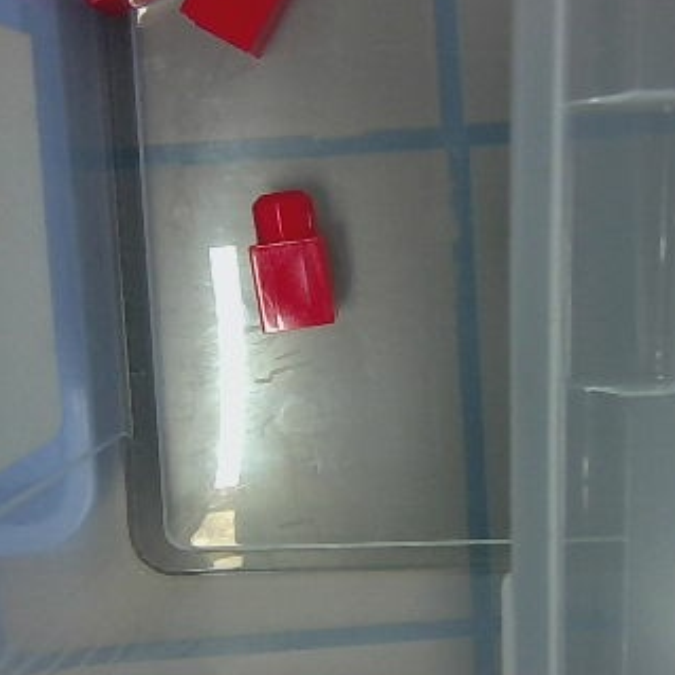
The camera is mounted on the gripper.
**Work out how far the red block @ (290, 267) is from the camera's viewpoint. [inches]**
16.1 inches.

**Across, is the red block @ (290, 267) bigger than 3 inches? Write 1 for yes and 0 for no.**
0

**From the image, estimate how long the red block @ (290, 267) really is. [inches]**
2.3 inches.

